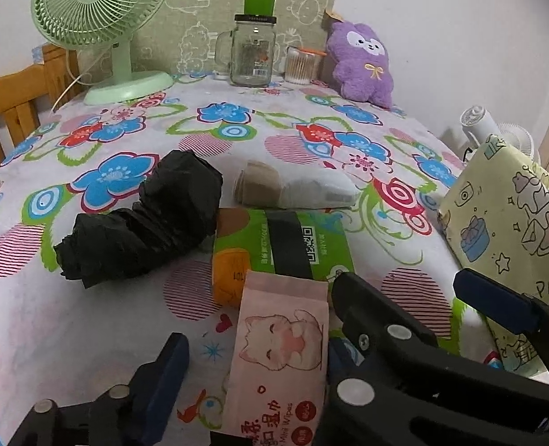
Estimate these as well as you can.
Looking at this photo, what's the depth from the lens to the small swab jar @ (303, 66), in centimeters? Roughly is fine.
50cm
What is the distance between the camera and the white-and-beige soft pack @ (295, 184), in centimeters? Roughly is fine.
19cm
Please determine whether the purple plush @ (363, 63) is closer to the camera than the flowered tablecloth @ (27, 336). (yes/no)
no
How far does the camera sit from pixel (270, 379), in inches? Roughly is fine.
4in
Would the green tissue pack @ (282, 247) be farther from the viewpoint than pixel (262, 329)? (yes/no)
yes
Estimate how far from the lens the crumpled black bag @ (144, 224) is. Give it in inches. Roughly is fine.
5in
